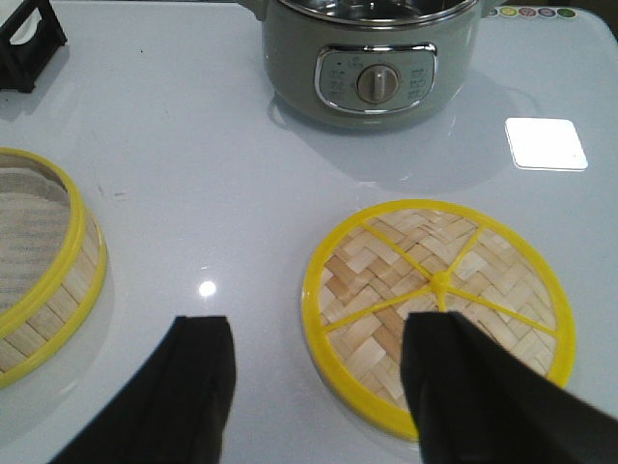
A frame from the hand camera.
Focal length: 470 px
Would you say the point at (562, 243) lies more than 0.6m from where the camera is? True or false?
false
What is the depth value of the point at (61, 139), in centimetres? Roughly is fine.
~55cm
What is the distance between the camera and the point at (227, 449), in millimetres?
~347mm
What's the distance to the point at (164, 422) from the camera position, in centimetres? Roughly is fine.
~7cm
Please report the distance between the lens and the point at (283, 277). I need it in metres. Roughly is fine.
~0.44m
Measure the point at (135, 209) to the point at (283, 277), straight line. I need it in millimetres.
~174mm
